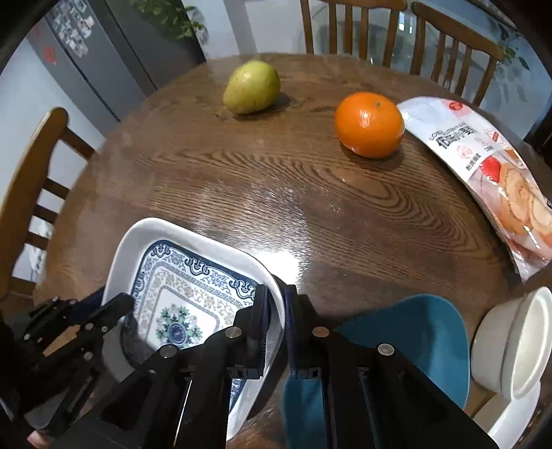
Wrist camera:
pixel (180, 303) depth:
141mm
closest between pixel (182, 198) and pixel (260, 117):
Pixel (182, 198)
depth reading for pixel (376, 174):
173mm
